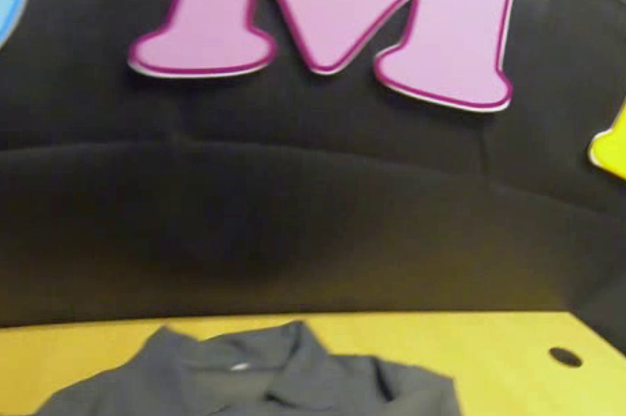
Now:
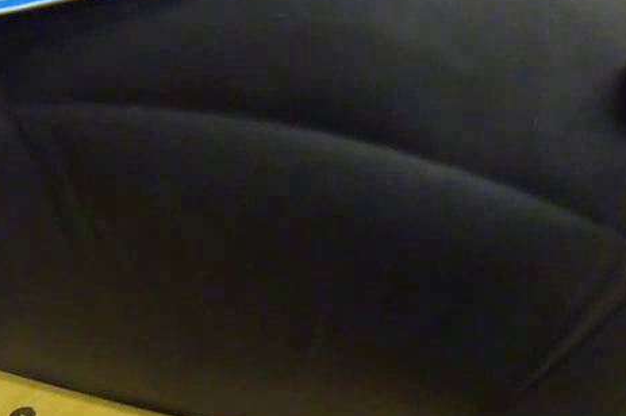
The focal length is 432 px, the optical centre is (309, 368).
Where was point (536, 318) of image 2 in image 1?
[138, 202]
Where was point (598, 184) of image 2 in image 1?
[131, 124]
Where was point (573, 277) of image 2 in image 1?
[145, 174]
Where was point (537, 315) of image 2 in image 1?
[138, 200]
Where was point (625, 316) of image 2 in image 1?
[197, 184]
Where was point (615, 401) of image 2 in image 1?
[244, 240]
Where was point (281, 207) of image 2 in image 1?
out of view
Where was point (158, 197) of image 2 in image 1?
out of view
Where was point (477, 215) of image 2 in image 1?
[77, 164]
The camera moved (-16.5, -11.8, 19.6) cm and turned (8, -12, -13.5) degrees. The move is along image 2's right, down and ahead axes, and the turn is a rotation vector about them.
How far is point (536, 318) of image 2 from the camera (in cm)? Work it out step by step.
Same point in image 1: (138, 202)
Lens distortion: too large to triangulate
Estimated depth ≈ 21.1 cm
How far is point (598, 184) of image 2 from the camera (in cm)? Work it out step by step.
Same point in image 1: (131, 124)
Lens distortion: too large to triangulate
Estimated depth ≈ 15.0 cm
